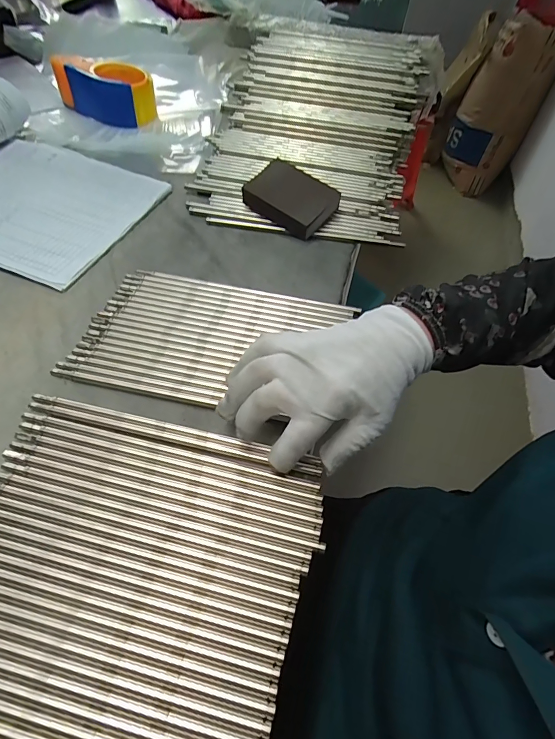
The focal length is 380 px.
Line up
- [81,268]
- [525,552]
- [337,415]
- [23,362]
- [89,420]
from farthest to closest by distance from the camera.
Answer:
1. [81,268]
2. [23,362]
3. [89,420]
4. [337,415]
5. [525,552]

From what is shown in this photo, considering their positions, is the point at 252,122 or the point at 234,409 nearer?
the point at 234,409

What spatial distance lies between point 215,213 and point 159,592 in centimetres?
40.9

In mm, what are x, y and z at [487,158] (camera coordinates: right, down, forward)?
(1112, -1121, 2012)

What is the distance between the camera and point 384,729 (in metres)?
0.257

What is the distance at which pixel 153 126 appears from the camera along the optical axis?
60.7 centimetres

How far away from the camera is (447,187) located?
2231mm

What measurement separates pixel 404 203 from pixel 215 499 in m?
2.085

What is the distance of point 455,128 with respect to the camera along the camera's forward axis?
82.24 inches

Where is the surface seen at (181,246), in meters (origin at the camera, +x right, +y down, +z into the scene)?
(-0.111, -0.141, 0.436)

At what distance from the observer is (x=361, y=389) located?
0.250m

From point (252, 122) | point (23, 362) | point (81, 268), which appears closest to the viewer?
point (23, 362)

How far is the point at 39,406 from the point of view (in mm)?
307

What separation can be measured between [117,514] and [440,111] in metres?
2.656

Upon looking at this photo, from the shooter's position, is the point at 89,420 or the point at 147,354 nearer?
the point at 89,420

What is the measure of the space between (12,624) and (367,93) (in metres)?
0.714

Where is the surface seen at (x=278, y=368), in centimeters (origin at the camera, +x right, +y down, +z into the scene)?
(0.1, -0.1, 25.4)

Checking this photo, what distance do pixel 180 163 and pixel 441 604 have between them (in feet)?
1.936

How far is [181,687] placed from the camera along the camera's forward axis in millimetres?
211

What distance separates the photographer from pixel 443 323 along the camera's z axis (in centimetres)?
27.2

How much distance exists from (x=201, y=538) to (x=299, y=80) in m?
0.638

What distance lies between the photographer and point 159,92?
0.649 metres

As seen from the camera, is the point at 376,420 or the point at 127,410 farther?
the point at 127,410
